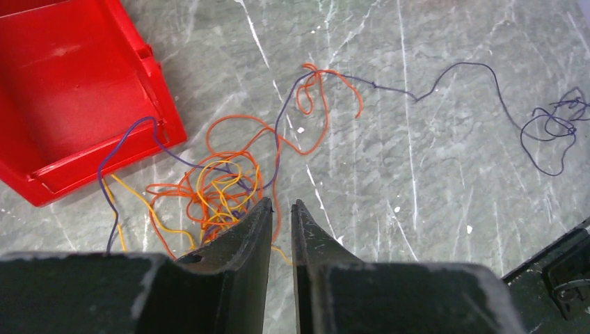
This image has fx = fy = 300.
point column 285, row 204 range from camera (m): 0.31
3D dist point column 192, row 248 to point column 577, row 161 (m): 0.56
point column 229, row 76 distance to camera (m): 0.31
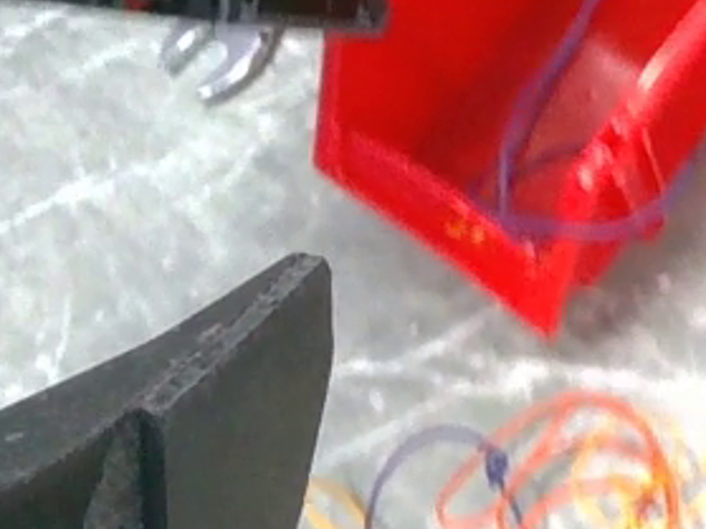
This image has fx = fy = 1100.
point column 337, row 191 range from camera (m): 0.46
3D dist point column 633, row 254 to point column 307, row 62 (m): 0.18
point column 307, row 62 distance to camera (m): 0.49
